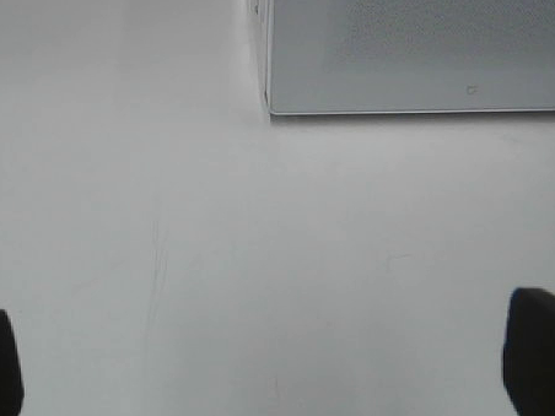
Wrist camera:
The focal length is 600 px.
**Question:** I need to center on the microwave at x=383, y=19. Shift left or right?
**Answer:** right

**Question:** Which way, up or down in its own camera frame, should the end effector shift to point directly at the microwave?
**Answer:** up

**Question:** Find the depth of the microwave. I need it in inches. A rough figure will do. Just the number.
**Answer:** 18

